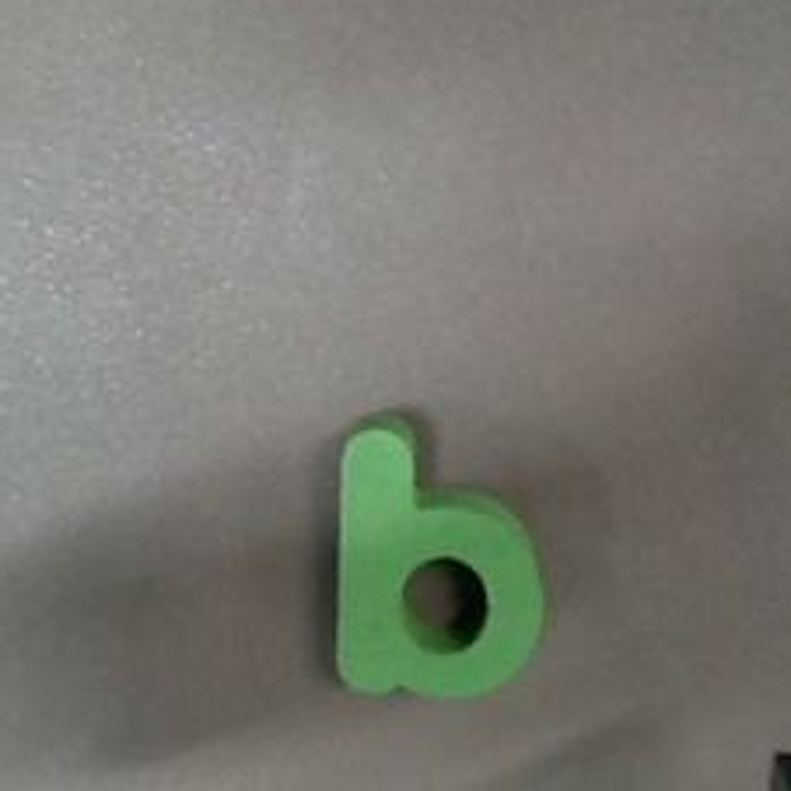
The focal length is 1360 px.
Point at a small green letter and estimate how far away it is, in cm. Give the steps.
Position in the image: (400, 526)
Edge pixels: (342, 554), (535, 559)
Apparent span = √((535 − 342)² + (559 − 554)²) = 193 px
Physical span ≈ 2.2 cm
Distance = focal length × physical span / apparent span = 1360 × 2.2 / 193 = 15.5 cm
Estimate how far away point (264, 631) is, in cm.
16.3
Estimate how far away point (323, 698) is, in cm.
16.4
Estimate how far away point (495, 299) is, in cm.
15.7
